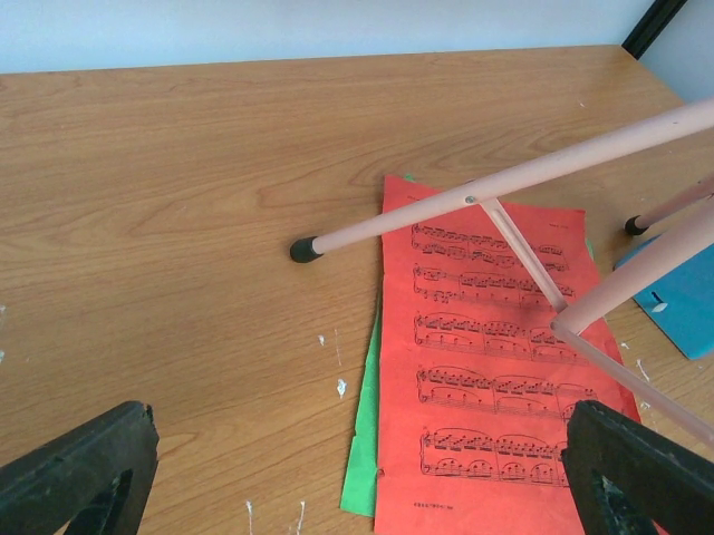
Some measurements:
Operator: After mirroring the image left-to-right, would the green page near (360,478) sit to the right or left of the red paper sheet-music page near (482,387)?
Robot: right
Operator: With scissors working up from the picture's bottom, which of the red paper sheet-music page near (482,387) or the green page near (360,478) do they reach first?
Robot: the green page
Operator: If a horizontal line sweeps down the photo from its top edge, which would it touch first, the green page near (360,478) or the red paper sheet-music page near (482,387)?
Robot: the red paper sheet-music page
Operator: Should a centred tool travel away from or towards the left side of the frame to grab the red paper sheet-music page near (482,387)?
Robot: away from
